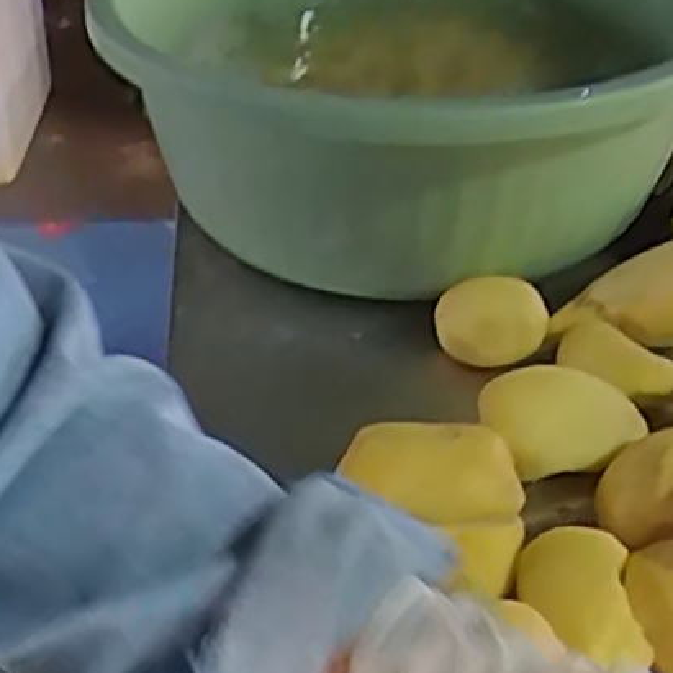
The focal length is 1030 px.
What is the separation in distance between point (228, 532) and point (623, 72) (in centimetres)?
52.1

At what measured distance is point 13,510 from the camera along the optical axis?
30.8 centimetres

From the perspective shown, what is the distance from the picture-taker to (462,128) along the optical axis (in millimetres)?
502

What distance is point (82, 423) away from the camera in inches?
12.37

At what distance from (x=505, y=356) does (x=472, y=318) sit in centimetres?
2.9

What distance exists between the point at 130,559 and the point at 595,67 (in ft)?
1.85

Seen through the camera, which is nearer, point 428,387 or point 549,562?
point 549,562

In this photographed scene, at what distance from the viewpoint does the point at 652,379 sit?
577 millimetres

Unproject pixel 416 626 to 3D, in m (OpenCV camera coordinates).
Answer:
(0.022, 0.080, 0.282)

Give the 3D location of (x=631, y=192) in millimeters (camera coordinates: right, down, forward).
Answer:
(191, -93, 694)

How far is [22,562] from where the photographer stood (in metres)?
0.30

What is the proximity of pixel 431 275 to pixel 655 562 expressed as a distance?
9.37 inches

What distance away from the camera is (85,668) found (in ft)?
0.94

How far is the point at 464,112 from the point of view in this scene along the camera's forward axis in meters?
0.49

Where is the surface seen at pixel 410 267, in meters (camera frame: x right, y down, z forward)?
(0.044, -0.041, 0.626)

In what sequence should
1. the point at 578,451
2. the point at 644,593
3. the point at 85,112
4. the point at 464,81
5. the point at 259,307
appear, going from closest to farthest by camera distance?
the point at 644,593 → the point at 578,451 → the point at 259,307 → the point at 464,81 → the point at 85,112

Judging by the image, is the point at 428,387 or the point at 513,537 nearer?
the point at 513,537

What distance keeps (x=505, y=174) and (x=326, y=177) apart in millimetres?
104

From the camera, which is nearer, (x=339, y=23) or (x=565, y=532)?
(x=565, y=532)

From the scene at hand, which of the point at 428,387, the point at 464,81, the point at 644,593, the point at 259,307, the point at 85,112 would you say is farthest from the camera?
the point at 85,112

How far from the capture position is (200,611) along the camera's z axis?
27.5 centimetres

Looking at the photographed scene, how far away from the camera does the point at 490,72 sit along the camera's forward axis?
82.8 centimetres

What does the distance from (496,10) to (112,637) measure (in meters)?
0.69
